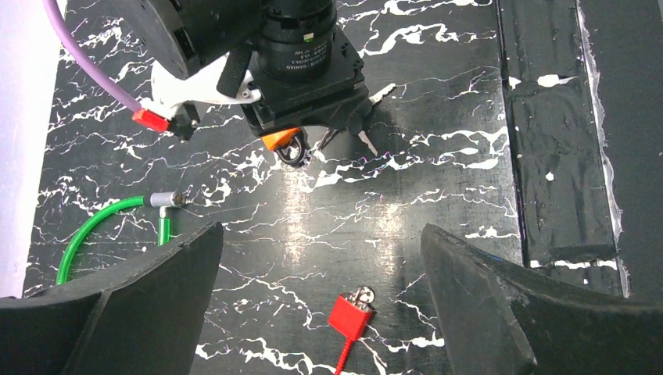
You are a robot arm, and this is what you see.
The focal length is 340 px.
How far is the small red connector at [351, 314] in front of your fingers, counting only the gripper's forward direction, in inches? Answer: 1.2 inches along the approach axis.
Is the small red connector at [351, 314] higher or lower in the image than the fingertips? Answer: In the image, the small red connector at [351, 314] appears lower than the fingertips.
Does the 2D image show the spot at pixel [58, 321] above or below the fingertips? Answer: In the 2D image, the spot at pixel [58, 321] is below the fingertips.
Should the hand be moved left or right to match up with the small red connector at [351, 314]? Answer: Going by the photo, right.
